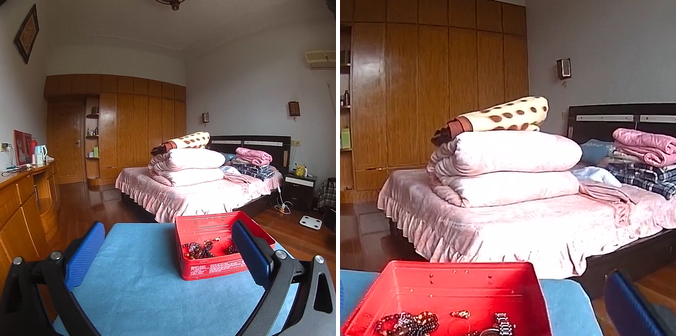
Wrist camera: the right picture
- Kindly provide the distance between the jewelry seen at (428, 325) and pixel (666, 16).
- 2.97 meters
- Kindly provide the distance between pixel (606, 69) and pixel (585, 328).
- 3.07 meters
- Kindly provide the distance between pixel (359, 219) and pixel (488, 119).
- 2.14 meters
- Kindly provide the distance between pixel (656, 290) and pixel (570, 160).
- 0.83 meters
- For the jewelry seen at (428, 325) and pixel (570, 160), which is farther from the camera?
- pixel (570, 160)
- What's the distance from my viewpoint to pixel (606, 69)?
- 3.09 meters
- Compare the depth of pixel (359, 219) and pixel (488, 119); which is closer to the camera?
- pixel (488, 119)
